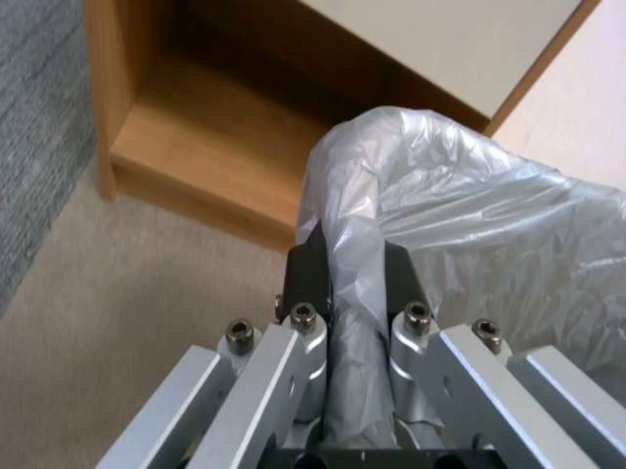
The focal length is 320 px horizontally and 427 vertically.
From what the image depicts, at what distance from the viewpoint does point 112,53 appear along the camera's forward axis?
31.6 centimetres

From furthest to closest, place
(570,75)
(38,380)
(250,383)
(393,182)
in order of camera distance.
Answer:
1. (570,75)
2. (38,380)
3. (393,182)
4. (250,383)

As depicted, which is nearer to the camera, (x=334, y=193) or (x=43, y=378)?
(x=334, y=193)

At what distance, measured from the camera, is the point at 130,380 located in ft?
1.046

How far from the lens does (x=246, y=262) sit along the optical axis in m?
0.443

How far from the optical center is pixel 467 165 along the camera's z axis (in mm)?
140

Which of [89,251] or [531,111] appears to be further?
[531,111]

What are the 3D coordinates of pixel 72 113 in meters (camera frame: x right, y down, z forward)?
(-0.343, -0.131, 0.448)

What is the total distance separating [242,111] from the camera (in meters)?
0.489

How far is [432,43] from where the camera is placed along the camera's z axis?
0.275m

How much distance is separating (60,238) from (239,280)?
0.207 meters

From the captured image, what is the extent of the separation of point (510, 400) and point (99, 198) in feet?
1.528

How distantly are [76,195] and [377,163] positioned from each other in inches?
16.55

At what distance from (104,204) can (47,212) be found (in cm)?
5.8

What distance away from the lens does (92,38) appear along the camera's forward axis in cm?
28.7

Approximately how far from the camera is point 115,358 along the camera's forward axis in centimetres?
32.3

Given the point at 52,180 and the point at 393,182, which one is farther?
the point at 52,180

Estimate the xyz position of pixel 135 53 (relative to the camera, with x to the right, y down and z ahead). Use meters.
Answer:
(-0.211, -0.161, 0.374)

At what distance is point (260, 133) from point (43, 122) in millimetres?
289

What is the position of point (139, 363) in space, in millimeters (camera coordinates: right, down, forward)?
(-182, 101, 330)

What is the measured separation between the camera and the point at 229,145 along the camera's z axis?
44.7 centimetres

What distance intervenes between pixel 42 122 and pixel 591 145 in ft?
3.571

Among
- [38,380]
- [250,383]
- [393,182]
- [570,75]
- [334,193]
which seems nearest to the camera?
[250,383]
